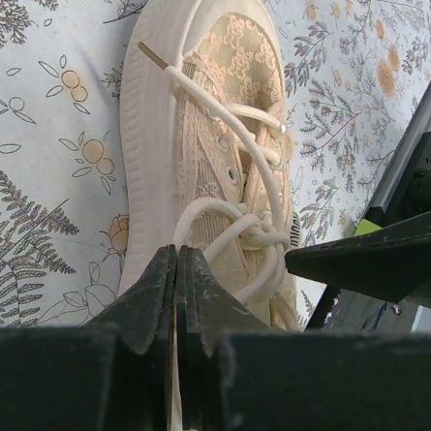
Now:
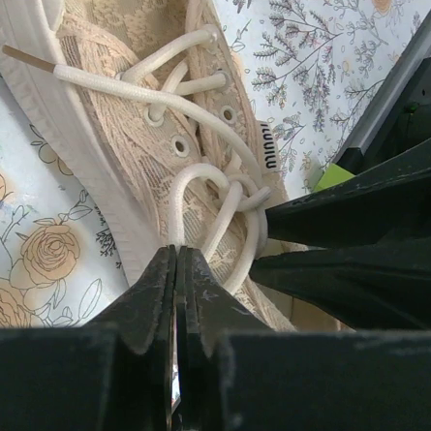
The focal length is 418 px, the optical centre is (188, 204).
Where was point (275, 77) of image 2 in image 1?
[316, 148]
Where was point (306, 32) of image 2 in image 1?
[335, 112]
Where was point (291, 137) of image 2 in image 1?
[329, 196]
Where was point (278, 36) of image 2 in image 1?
[316, 115]
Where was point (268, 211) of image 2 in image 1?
moved
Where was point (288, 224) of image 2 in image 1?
moved
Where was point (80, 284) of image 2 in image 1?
hidden
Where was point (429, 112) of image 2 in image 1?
out of view
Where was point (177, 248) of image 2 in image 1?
on the gripper
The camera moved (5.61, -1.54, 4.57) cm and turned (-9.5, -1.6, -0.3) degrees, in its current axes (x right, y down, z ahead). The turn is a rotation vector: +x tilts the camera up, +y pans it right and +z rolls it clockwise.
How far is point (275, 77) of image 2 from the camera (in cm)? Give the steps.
In image 1: (316, 148)
Lens distortion: small
Corrected for the turn = (316, 148) rotated by (9.5, 1.6, 0.3) degrees = (334, 75)
Disparity in x = 334 - 275 = 59 px
Pixels from centre = 334 - 188 = 146 px
Depth = (focal length * move right - pixels from centre * move ahead) / disparity = (418 * 5.61 - 146 * 4.57) / 59 = (2344.98 - 667.22) / 59 = 1677.76 / 59 = 28.4 cm
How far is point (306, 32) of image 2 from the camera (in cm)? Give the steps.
In image 1: (335, 112)
Lens distortion: small
Corrected for the turn = (335, 112) rotated by (9.5, 1.6, 0.3) degrees = (357, 35)
Disparity in x = 357 - 306 = 51 px
Pixels from centre = 357 - 188 = 169 px
Depth = (focal length * move right - pixels from centre * move ahead) / disparity = (418 * 5.61 - 169 * 4.57) / 51 = (2344.98 - 772.33) / 51 = 1572.65 / 51 = 30.8 cm
